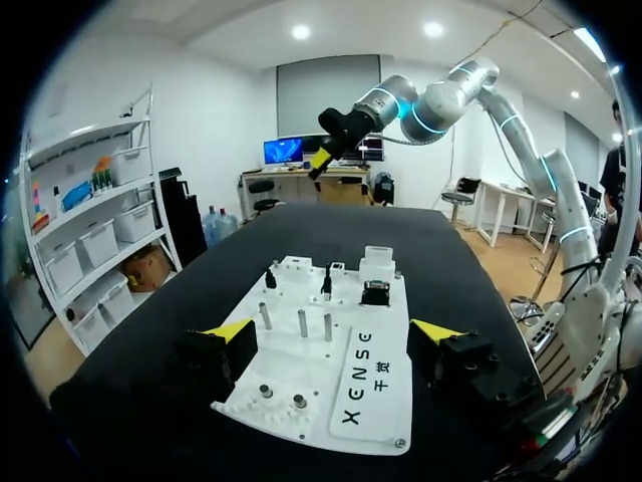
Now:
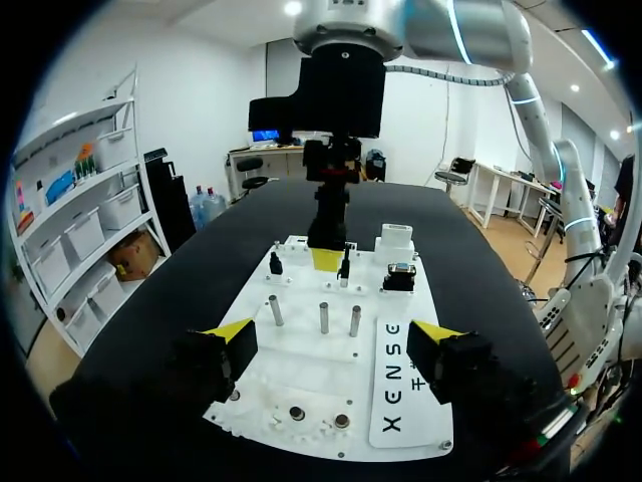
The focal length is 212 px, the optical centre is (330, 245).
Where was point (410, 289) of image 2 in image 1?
[386, 304]
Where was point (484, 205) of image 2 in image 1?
[491, 224]
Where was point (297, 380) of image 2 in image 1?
[276, 372]
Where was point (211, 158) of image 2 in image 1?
[223, 179]
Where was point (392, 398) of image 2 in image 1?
[355, 395]
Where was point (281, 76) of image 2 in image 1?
[292, 99]
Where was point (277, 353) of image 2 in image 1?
[263, 351]
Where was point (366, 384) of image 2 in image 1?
[333, 380]
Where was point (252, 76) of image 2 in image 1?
[263, 98]
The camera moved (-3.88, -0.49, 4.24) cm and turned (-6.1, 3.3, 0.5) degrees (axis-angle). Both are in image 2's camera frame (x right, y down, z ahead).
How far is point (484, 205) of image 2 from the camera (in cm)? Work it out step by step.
Match in image 1: (491, 224)
Lens distortion: too large to triangulate
Depth: about 244.8 cm
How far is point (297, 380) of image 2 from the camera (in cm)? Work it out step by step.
Match in image 1: (276, 372)
Lens distortion: too large to triangulate
Depth: about 16.2 cm
